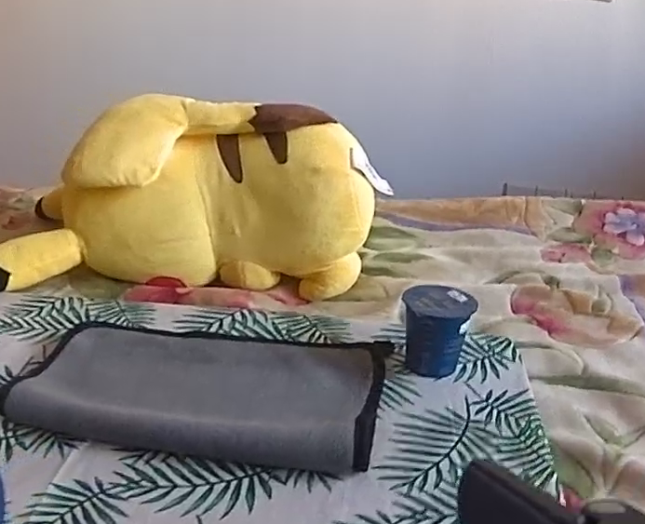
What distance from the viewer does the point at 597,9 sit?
152.0 cm

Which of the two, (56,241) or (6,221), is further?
(6,221)

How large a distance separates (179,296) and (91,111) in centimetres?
120.0

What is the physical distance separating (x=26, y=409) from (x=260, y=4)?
136.4 centimetres

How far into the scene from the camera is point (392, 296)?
774mm

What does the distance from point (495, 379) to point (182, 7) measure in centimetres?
137.2

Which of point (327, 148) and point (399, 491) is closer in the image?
point (399, 491)

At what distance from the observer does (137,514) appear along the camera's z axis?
40.4 centimetres

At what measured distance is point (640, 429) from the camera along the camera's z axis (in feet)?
1.805

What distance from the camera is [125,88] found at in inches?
67.82

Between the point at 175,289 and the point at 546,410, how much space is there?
1.354ft

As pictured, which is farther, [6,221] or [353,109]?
[353,109]

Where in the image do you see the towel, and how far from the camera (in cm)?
(204, 397), 51.6 cm

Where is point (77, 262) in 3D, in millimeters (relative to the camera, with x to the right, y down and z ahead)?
(-279, -1, 755)

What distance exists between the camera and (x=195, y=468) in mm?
454

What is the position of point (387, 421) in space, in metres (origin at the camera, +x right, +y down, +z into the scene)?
(0.052, 0.122, 0.522)

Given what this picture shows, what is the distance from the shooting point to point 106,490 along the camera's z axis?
42.3 centimetres

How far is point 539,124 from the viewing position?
164.3cm
